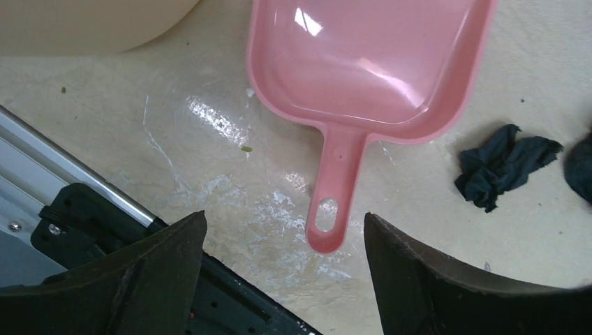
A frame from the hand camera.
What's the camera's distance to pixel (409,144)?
The camera is 7.9 in from pixel (409,144).
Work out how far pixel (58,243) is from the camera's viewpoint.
It's 9.6 in away.
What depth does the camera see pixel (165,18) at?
7.7 in, roughly.
